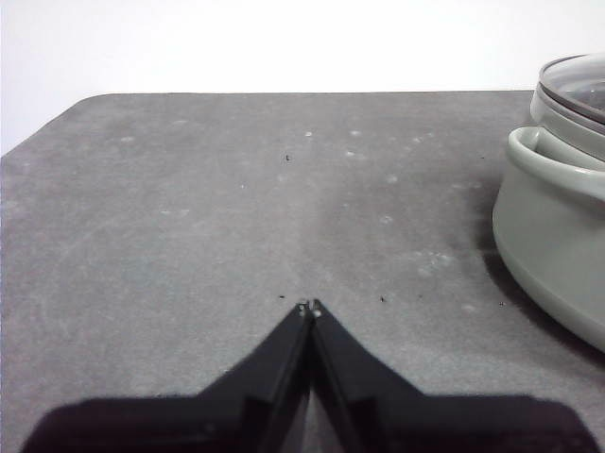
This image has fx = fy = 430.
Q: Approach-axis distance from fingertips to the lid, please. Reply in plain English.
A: 223 millimeters.
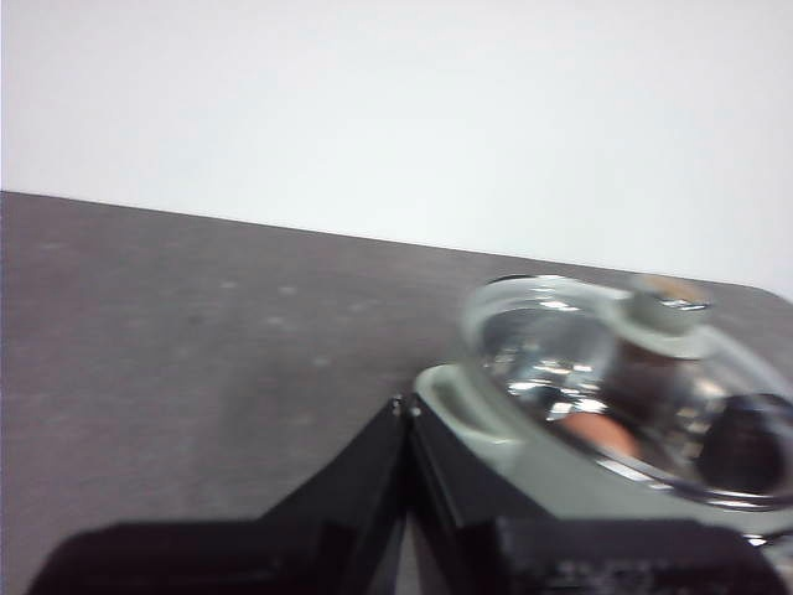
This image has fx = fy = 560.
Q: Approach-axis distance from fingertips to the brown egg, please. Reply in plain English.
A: 208 millimeters.
